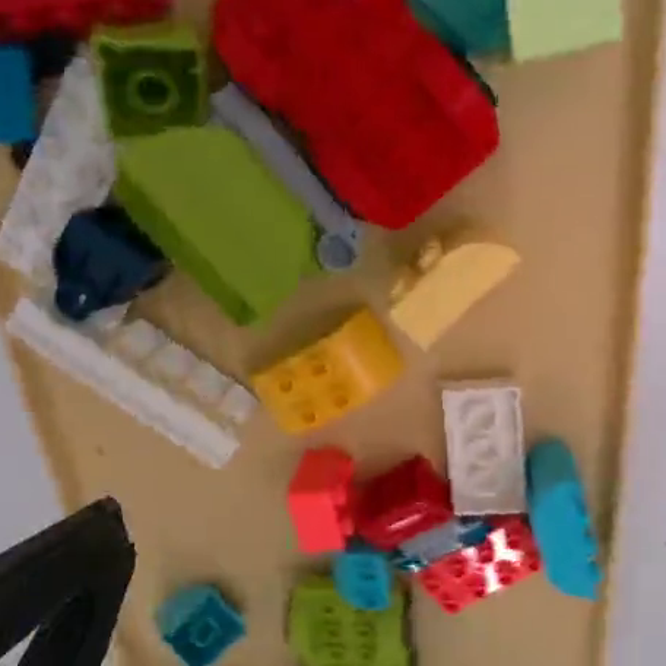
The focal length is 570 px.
[request] Is the curved yellow brick located at [326, 374] to the left or right of the paler brick located at [453, 288] in the image?
[reply] Left.
[request] Is the curved yellow brick located at [326, 374] too wide to grasp if the fingers open to 7 cm?
[reply] No.
[request] Is the width of the paler brick located at [453, 288] under 4 cm?
[reply] Yes.
